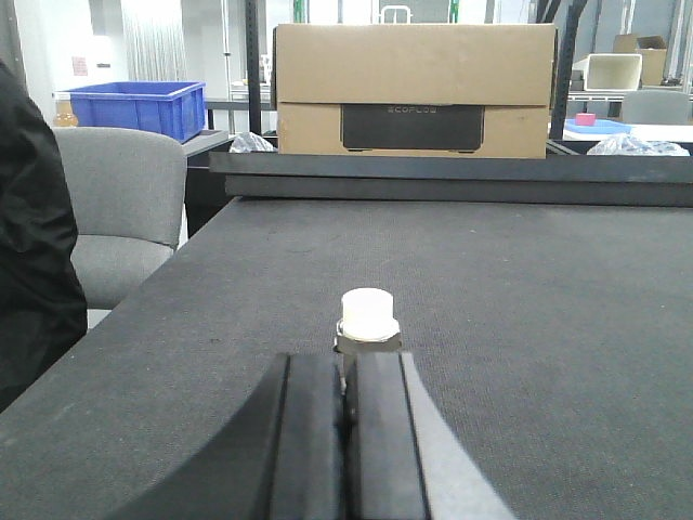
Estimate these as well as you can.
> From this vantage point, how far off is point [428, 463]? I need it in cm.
7.6
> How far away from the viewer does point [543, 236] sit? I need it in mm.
744
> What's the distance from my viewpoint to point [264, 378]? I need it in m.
0.097
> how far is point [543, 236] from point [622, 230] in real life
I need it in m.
0.126
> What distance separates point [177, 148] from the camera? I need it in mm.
1180
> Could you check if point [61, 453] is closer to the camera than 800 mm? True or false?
True.
